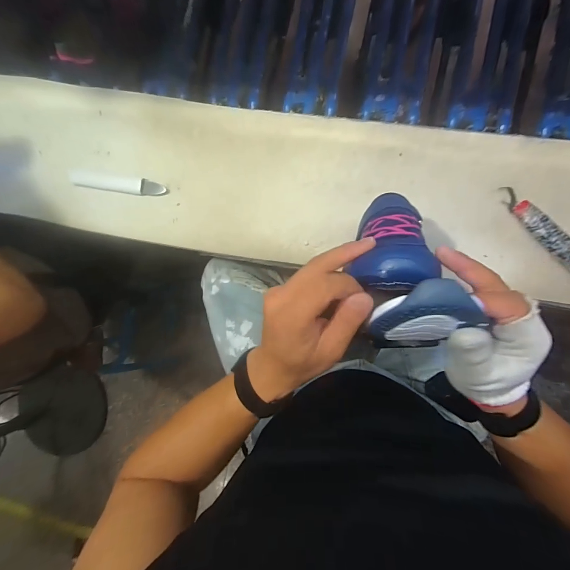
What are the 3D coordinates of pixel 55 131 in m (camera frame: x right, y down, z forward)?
(-0.404, -0.271, 0.561)

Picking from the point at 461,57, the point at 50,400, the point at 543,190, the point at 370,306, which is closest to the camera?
the point at 370,306

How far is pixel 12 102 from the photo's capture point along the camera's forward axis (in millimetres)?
573

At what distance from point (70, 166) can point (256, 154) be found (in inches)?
12.95

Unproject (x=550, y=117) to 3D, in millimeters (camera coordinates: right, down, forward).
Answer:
(422, -267, 505)

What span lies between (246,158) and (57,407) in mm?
1322

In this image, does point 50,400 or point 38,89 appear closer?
point 38,89

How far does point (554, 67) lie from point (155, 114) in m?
0.652

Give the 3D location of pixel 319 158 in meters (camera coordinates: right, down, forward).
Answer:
(0.054, -0.197, 0.493)

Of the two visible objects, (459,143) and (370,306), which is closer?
(370,306)

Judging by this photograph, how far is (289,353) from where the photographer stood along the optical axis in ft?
0.875

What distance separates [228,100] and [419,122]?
1.118 feet

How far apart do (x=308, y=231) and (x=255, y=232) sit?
0.090 metres

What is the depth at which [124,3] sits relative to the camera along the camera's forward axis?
54.7 cm

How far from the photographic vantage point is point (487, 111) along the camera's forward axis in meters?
0.526

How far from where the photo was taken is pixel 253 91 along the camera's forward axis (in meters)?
0.582

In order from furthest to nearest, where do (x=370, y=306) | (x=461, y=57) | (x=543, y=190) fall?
(x=461, y=57) → (x=543, y=190) → (x=370, y=306)

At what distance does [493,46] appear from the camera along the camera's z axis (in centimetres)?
52.9

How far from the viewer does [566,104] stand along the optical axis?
0.507 meters

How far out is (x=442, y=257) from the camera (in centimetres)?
26.5

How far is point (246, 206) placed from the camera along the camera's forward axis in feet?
1.702

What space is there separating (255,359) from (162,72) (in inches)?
23.30

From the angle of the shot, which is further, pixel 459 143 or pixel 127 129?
pixel 127 129
